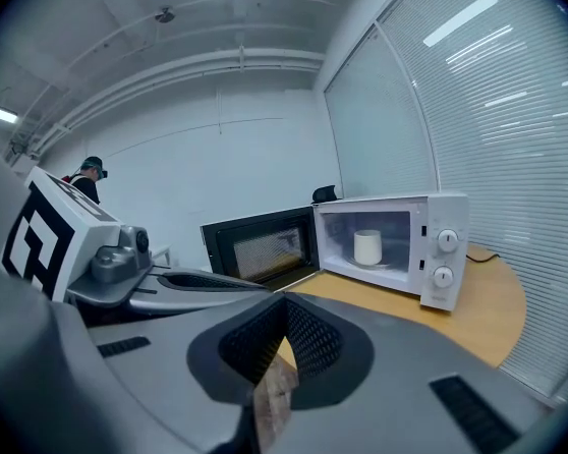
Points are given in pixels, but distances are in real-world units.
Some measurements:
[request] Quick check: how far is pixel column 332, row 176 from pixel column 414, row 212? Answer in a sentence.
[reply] The actual distance between pixel column 332, row 176 and pixel column 414, row 212 is close to 1.81 m.
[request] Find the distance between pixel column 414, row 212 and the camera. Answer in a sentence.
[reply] Pixel column 414, row 212 appears at a camera distance of 0.28 m.
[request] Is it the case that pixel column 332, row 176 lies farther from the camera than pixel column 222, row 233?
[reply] Yes
